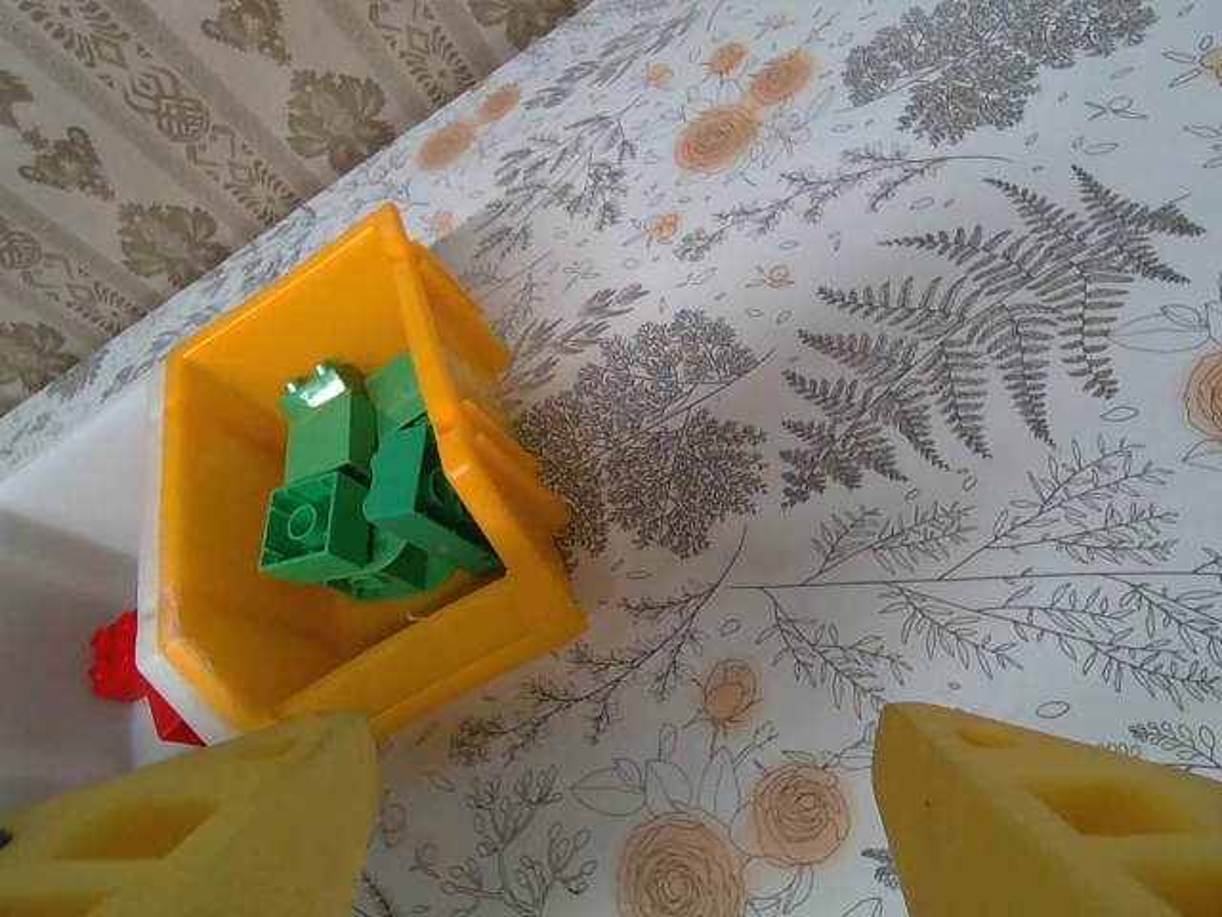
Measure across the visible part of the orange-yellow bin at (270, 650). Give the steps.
Actual span ≈ 12.5 cm
Edges: (159, 585), (488, 418)
Span in pixels = √((488 - 159)² + (585 - 418)²) = 369 px
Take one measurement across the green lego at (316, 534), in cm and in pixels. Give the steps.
Actual span ≈ 3.7 cm
Edges: (316, 478), (316, 581)
Span in pixels = 581 - 478 = 103 px
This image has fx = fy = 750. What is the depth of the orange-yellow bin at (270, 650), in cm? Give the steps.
Depth = focal length · actual span / span in pixels = 750 · 12.5 / 369 = 25.4 cm
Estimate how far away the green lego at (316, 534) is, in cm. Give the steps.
Depth = focal length · actual span / span in pixels = 750 · 3.7 / 103 = 26.9 cm
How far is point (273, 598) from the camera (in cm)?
27.9
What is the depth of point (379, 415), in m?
0.307
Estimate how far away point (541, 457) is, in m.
0.307
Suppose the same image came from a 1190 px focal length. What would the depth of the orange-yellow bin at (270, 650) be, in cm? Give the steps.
Depth = focal length · actual span / span in pixels = 1190 · 12.5 / 369 = 40.3 cm
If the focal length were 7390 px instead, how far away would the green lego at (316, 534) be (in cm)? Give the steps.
Depth = focal length · actual span / span in pixels = 7390 · 3.7 / 103 = 265.5 cm
